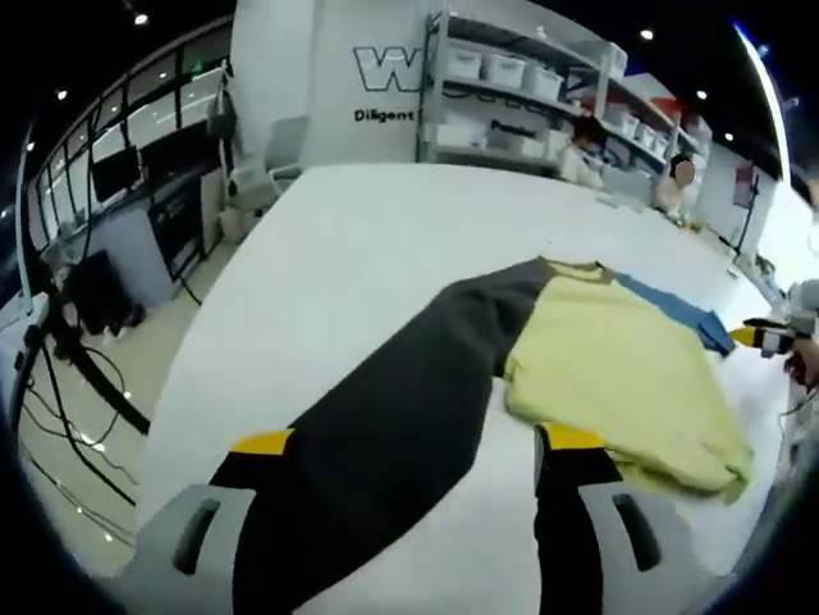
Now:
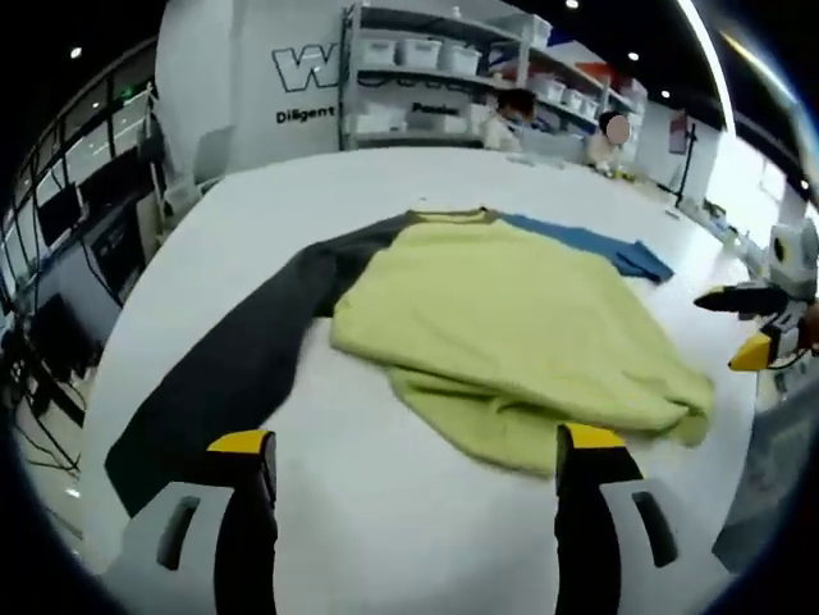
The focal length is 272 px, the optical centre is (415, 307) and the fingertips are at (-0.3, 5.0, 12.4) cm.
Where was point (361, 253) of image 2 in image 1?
[513, 303]
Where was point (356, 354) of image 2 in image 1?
[523, 416]
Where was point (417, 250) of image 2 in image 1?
[560, 308]
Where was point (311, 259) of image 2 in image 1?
[466, 302]
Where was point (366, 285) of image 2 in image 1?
[528, 343]
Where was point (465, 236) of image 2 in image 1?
[593, 296]
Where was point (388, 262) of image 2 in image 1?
[541, 318]
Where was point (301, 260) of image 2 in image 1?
[457, 301]
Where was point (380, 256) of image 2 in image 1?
[536, 313]
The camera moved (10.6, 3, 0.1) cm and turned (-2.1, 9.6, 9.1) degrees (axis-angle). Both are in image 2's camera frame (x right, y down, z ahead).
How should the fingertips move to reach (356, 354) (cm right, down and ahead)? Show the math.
Match in image 1: (523, 416)
Lens distortion: too large to triangulate
Depth ≈ 18.4 cm
Right of the camera ≈ -4.1 cm
Down from the camera ≈ 3.3 cm
Offset = (right, down, depth) - fingertips = (-4.1, 3.3, 18.4) - (-0.3, 5.0, 12.4) = (-3.8, -1.7, 6.0) cm
Between the fingers? no
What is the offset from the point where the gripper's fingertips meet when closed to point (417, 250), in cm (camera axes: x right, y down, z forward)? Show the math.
Match in image 1: (560, 308)
Lens distortion: too large to triangulate
Depth ≈ 28.4 cm
Right of the camera = (x - centre x) × depth / focal length = (417 - 415) × 28.4 / 272 = 0.2 cm
Down from the camera = (y - centre y) × depth / focal length = (250 - 307) × 28.4 / 272 = -6.0 cm
Offset = (right, down, depth) - fingertips = (0.2, -6.0, 28.4) - (-0.3, 5.0, 12.4) = (0.5, -11.0, 16.0) cm
Between the fingers? no
